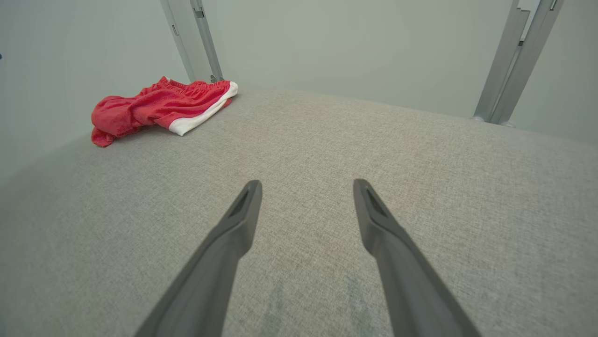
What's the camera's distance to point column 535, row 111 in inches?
About 18 in from the camera.
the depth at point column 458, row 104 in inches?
Its depth is about 21 in.
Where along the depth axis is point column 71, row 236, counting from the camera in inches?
About 8 in.
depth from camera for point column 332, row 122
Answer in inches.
Approximately 12 in.
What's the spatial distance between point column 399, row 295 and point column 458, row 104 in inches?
I'd say 24 in.
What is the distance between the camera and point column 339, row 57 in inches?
Roughly 25 in.
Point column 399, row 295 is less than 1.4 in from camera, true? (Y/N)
N
